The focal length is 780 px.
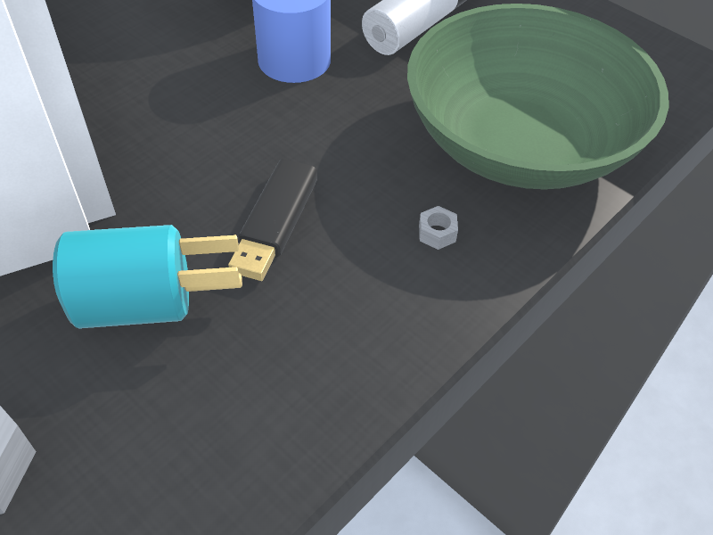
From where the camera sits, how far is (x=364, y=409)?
0.236 m

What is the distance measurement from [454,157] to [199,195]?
3.71 inches

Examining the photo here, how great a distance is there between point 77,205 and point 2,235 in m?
0.025

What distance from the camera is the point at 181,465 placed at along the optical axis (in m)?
0.224

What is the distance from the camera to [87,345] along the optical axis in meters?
0.248

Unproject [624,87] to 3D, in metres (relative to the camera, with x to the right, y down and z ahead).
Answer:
(0.103, -0.069, 0.302)

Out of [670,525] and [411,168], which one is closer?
[411,168]

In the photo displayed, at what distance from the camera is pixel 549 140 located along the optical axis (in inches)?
11.98

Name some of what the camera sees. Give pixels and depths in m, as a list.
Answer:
- bowl (536, 94): 0.321 m
- nut (441, 220): 0.279 m

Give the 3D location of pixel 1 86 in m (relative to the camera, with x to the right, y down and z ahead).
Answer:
(-0.095, -0.049, 0.210)

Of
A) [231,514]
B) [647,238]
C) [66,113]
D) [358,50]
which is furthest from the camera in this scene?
[647,238]

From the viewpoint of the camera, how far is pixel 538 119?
1.022 feet

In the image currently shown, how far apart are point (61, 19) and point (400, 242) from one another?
19.6 cm

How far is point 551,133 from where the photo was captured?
30.7 centimetres

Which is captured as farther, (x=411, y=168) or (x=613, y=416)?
(x=613, y=416)

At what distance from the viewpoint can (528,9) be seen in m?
0.313

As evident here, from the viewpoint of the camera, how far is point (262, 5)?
0.305m

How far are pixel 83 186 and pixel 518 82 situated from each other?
176 mm
